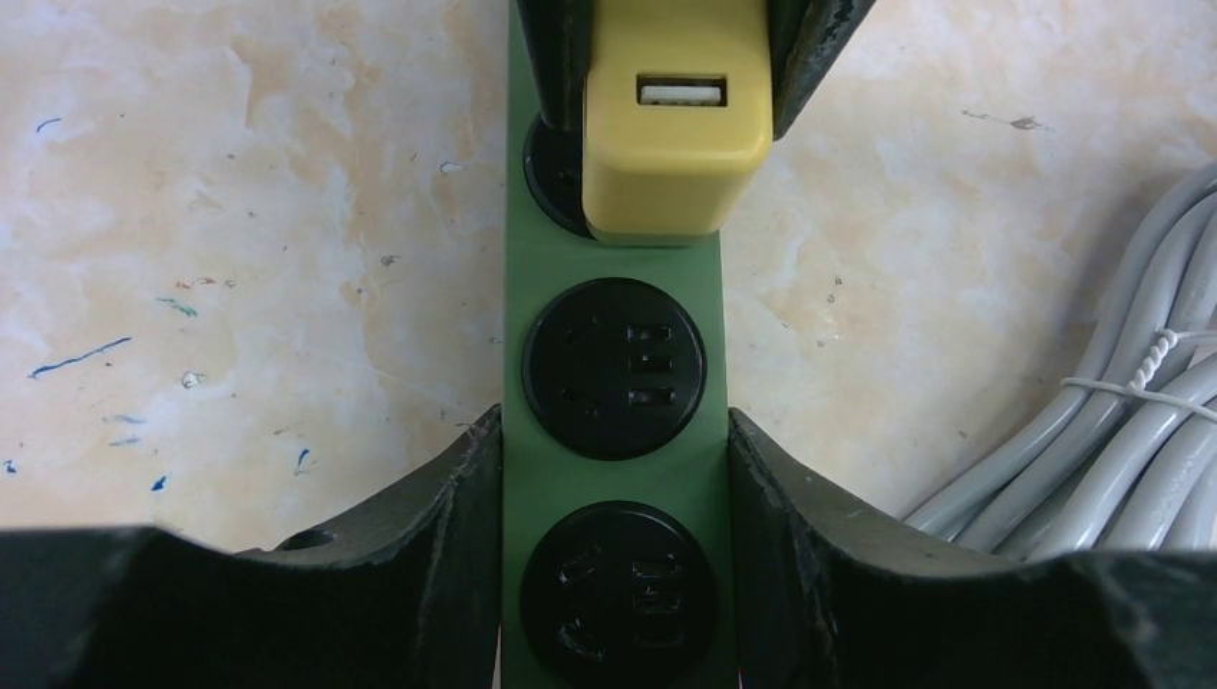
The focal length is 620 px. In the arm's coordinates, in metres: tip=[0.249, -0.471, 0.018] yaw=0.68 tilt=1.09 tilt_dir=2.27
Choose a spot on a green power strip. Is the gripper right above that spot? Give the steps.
Green power strip: pixel (673, 480)
Going straight down, the gripper lands at: (618, 424)
Error right in the image ≈ 0.011 m
Error up in the image ≈ -0.013 m
Image right, in the arm's axes = (cos(yaw), sin(yaw)) = (cos(0.68), sin(0.68)) = (0.778, 0.629)
Image up, in the arm's axes = (-sin(yaw), cos(yaw)) = (-0.629, 0.778)
Move = error right × image right + error up × image up = 0.011 × (0.778, 0.629) + (-0.013) × (-0.629, 0.778) = (0.017, -0.003) m
New position = tip + move = (0.249, -0.471) + (0.017, -0.003) = (0.266, -0.474) m
Distance to move = √(0.017² + (-0.003)²) = 0.017 m
Lined up (within 0.02 m)? 0.017 < 0.02, so yes
